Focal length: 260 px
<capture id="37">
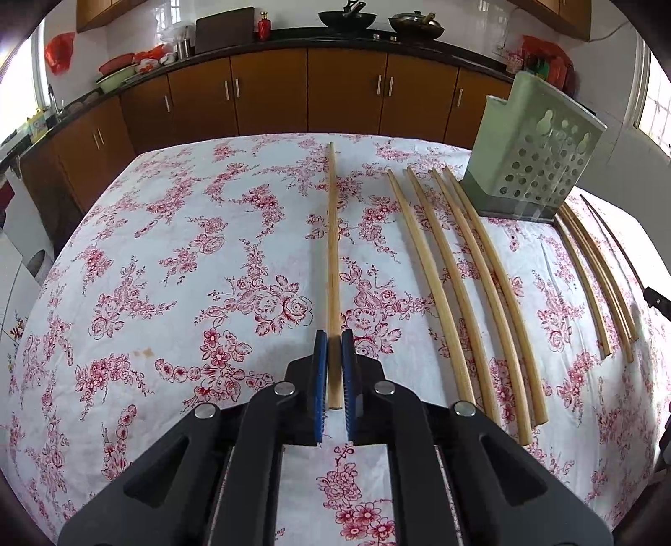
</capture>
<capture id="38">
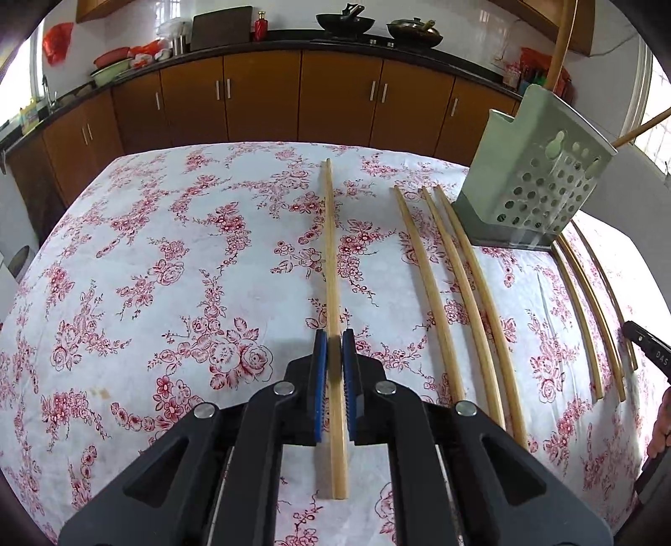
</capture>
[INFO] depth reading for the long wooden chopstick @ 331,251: 16.7 centimeters.
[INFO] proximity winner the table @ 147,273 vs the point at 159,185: The table @ 147,273.
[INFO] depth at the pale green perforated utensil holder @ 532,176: 13.9 centimeters.
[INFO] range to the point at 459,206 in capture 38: 21.1 centimeters.
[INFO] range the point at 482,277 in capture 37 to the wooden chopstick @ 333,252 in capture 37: 10.7 centimeters.
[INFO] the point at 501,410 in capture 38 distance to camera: 10.5 centimeters.
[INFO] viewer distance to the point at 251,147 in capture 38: 25.5 centimeters.
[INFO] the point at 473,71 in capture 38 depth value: 120.4 centimeters.
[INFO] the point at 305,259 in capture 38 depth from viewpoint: 16.3 centimeters.
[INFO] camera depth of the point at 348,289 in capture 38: 15.2 centimeters.
